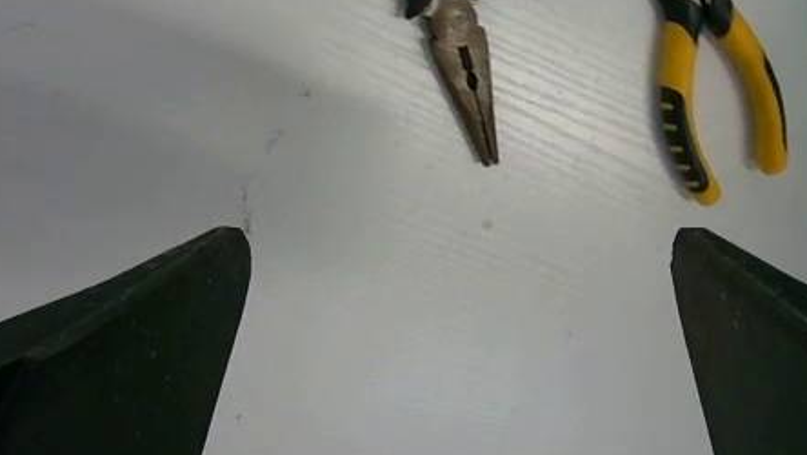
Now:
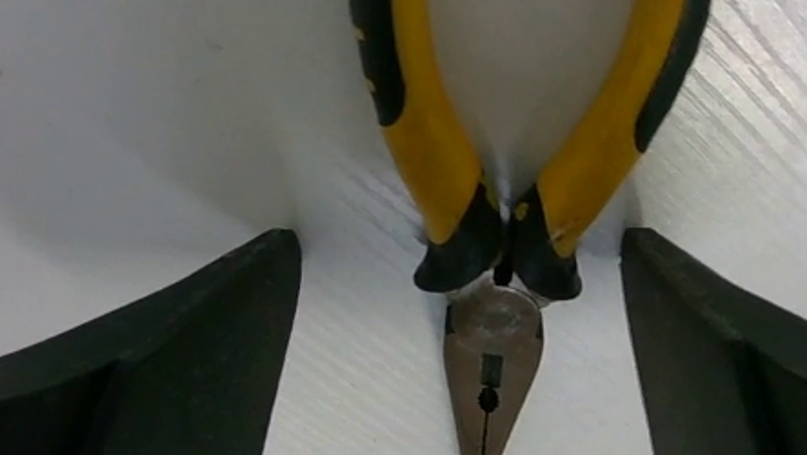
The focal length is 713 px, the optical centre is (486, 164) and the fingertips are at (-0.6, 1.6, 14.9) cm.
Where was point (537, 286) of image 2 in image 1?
out of view
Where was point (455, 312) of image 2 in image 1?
[432, 23]
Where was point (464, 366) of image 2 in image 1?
[450, 62]
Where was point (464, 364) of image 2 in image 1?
[450, 60]
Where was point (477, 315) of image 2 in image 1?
[444, 21]
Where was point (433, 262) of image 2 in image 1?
out of view
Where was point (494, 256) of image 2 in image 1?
out of view
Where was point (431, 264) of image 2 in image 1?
out of view
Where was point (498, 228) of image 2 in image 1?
out of view
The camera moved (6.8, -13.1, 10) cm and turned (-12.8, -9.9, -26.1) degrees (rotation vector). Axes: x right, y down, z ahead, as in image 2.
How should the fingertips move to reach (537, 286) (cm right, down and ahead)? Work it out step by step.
Same point in image 1: out of view, so can't triangulate
Estimated depth ≈ 13.9 cm
Right of the camera = (x - centre x) * depth / focal length = (537 - 486) * 13.9 / 713 = 1.0 cm
Down from the camera = (y - centre y) * depth / focal length = (286 - 164) * 13.9 / 713 = 2.4 cm
From the fingertips = (right, down, depth) - fingertips = (1.0, 2.4, 13.9) - (-0.6, 1.6, 14.9) = (1.6, 0.8, -1.0) cm
Would the fingertips close on that exact spot? yes
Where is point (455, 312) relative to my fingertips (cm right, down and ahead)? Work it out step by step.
Same point in image 1: (432, 23)
Lens distortion: small
With the camera's turn undone = (432, 23) rotated by (12.8, 9.9, 26.1) degrees = (664, -132)
Shift in y = -132 - 312 = -444 px
Pixels from centre = -132 - 164 = -296 px
Depth = (focal length * move down - pixels from centre * move ahead) / shift = (713 * (-13.1) - (-296) * 10) / (-444) = (-9340.3 - (-2960)) / (-444) = -6380.3 / (-444) = 14.4 cm
Right of the camera = (x - centre x) * depth / focal length = (455 - 486) * 14.4 / 713 = -0.6 cm
Down from the camera = (y - centre y) * depth / focal length = (312 - 164) * 14.4 / 713 = 3.0 cm
From the fingertips = (right, down, depth) - fingertips = (-0.6, 3.0, 14.4) - (-0.6, 1.6, 14.9) = (0.0, 1.4, -0.5) cm
Would the fingertips close on that exact spot? yes
